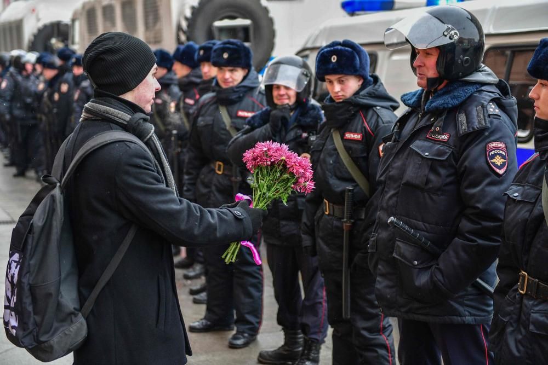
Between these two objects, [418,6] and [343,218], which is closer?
[343,218]

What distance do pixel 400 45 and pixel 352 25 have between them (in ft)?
9.78

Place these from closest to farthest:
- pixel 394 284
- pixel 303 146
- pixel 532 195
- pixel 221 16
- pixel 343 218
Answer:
pixel 532 195 → pixel 394 284 → pixel 343 218 → pixel 303 146 → pixel 221 16

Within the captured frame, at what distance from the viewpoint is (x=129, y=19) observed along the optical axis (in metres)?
13.7

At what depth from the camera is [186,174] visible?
601 centimetres

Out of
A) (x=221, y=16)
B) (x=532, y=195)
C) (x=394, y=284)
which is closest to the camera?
(x=532, y=195)

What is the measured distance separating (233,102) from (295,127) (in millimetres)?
999

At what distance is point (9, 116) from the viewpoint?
561 inches

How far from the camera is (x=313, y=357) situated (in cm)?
455

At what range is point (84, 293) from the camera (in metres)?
2.56

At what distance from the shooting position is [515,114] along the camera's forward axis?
122 inches

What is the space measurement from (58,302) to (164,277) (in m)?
0.41

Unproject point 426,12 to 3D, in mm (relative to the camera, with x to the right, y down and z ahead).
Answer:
(697, -778, 3189)

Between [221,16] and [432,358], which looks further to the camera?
[221,16]

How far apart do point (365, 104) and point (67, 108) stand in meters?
7.88

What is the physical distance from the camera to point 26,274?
2.42 meters

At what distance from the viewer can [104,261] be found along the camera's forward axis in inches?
101

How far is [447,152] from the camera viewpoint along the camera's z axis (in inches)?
117

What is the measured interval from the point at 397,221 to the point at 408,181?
0.19m

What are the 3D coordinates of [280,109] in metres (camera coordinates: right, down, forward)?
(0.04, -0.49, 4.67)

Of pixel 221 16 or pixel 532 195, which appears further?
pixel 221 16

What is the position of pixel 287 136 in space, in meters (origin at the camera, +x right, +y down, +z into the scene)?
(0.09, -0.31, 4.67)

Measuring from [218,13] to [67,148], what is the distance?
9.31m
